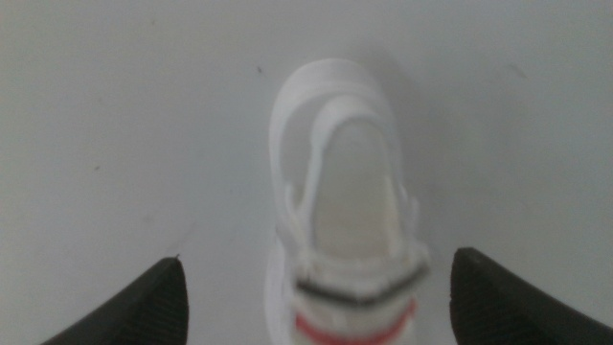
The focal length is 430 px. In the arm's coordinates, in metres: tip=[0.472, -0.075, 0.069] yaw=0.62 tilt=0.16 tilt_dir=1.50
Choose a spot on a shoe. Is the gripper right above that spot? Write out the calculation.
Shoe: pixel (346, 192)
Spot straight below the gripper: (304, 211)
Gap right in the image ~ 0.016 m
Gap up in the image ~ 0.007 m
Image right, in the arm's axes = (cos(yaw), sin(yaw)) = (cos(0.62), sin(0.62)) = (0.814, 0.581)
Image up, in the arm's axes = (-sin(yaw), cos(yaw)) = (-0.581, 0.814)
Move = gap right * image right + gap up * image up = 0.016 * (0.814, 0.581) + 0.007 * (-0.581, 0.814) = (0.009, 0.015) m
New position = tip + move = (0.472, -0.075) + (0.009, 0.015) = (0.481, -0.060) m
Length of the move = sqrt(0.009**2 + 0.015**2) = 0.017 m
Lined up (within 0.02 m)? 0.017 < 0.02, so yes
